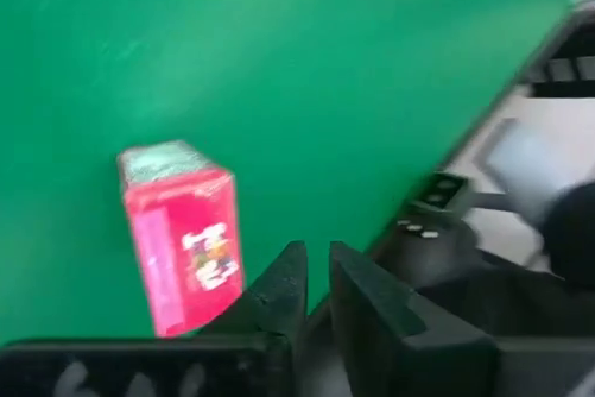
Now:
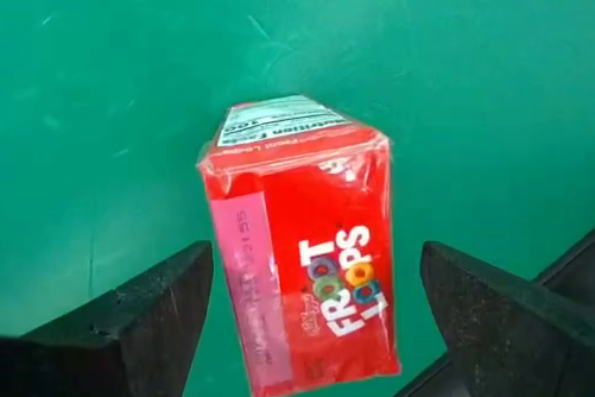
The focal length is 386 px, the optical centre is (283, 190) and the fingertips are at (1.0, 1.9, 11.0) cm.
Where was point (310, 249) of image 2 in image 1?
[190, 239]
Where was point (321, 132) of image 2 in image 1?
[193, 173]
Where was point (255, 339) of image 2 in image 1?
[162, 293]
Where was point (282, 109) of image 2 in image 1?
[165, 157]
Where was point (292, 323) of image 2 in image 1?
[182, 284]
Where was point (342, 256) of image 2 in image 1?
[209, 241]
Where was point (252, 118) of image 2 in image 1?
[148, 164]
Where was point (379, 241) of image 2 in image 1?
[229, 231]
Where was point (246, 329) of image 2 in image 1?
[157, 288]
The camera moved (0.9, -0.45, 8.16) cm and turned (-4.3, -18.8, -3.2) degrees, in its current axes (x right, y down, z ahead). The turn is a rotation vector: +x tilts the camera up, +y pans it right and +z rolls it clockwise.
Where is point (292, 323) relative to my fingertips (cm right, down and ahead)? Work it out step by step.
Match in image 1: (182, 284)
Lens distortion: small
Corrected for the turn = (182, 284) rotated by (4.3, 18.8, 3.2) degrees = (307, 249)
Disparity in y = 249 - 323 = -74 px
Pixels from centre = 249 - 190 = 59 px
Depth = (focal length * move down - pixels from centre * move ahead) / disparity = (386 * (-0.45) - 59 * 8.16) / (-74) = (-173.7 - 481.44) / (-74) = -655.14 / (-74) = 8.9 cm
Right of the camera = (x - centre x) * depth / focal length = (292 - 283) * 8.9 / 386 = 0.2 cm
Down from the camera = (y - centre y) * depth / focal length = (323 - 190) * 8.9 / 386 = 3.1 cm
From the fingertips = (right, down, depth) - fingertips = (0.2, 3.1, 8.9) - (1.0, 1.9, 11.0) = (-0.8, 1.2, -2.1) cm
Between the fingers? yes
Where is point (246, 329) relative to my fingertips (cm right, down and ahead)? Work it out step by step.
Match in image 1: (157, 288)
Lens distortion: small
Corrected for the turn = (157, 288) rotated by (4.3, 18.8, 3.2) degrees = (285, 250)
Disparity in y = 250 - 329 = -79 px
Pixels from centre = 250 - 190 = 60 px
Depth = (focal length * move down - pixels from centre * move ahead) / disparity = (386 * (-0.45) - 60 * 8.16) / (-79) = (-173.7 - 489.6) / (-79) = -663.3 / (-79) = 8.4 cm
Right of the camera = (x - centre x) * depth / focal length = (246 - 283) * 8.4 / 386 = -0.8 cm
Down from the camera = (y - centre y) * depth / focal length = (329 - 190) * 8.4 / 386 = 3.0 cm
From the fingertips = (right, down, depth) - fingertips = (-0.8, 3.0, 8.4) - (1.0, 1.9, 11.0) = (-1.8, 1.1, -2.6) cm
Between the fingers? maybe
